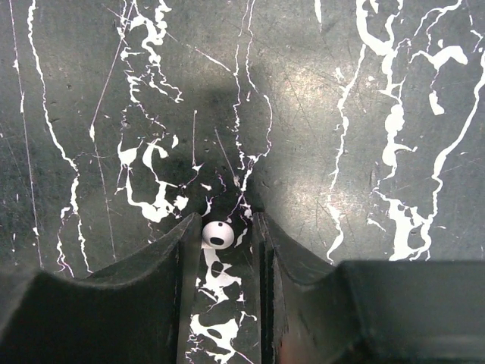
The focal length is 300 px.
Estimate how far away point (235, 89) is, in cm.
13.5
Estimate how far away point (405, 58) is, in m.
0.131
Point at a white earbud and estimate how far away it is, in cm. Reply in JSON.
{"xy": [217, 234], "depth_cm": 15.0}
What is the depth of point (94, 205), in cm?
15.1
